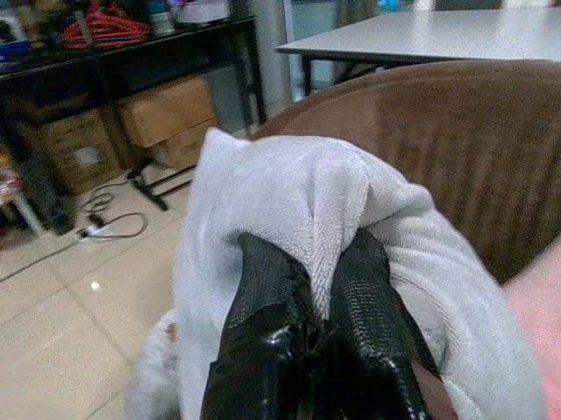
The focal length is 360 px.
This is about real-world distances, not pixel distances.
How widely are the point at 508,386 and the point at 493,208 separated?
0.574 m

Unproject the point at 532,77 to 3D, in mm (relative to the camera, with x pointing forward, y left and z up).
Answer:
(565, -397, 210)

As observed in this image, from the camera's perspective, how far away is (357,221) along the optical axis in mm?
79

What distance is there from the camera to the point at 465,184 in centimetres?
60.2

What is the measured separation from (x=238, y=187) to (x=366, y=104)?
62.8 centimetres

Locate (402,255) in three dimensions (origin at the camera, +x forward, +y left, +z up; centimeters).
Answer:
(10.6, -3.6, -1.4)

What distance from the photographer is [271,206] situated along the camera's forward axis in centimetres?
8.7

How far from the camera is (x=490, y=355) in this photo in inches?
3.40

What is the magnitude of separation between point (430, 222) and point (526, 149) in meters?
0.548

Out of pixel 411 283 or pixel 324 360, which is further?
pixel 411 283

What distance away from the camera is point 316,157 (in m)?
0.094

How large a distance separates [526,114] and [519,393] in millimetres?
600

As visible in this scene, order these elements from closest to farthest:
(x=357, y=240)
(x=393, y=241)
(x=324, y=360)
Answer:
(x=324, y=360) < (x=357, y=240) < (x=393, y=241)

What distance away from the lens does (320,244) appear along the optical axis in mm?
72

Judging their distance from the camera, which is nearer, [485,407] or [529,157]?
[485,407]

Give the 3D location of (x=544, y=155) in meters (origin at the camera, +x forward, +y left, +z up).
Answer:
(0.532, -0.392, 0.081)

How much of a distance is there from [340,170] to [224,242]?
41mm

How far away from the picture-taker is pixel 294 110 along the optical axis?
0.708 meters

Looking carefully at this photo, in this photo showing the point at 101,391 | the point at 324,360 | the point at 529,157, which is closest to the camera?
the point at 324,360

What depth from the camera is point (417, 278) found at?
100 millimetres

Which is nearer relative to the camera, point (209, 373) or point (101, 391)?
point (209, 373)

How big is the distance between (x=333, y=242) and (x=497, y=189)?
1.980ft

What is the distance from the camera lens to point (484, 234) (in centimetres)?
59.3
